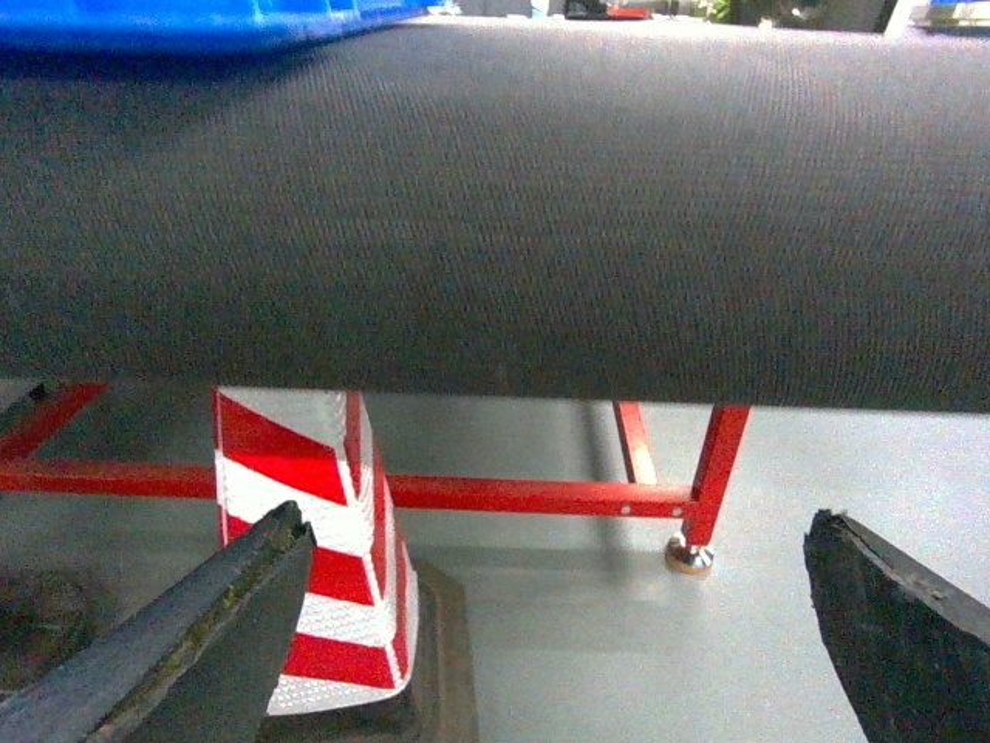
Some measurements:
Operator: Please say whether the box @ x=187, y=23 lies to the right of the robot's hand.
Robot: No
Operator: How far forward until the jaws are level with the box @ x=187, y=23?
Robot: 6.7 cm
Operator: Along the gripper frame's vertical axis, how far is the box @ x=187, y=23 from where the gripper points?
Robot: Up by 7.1 cm
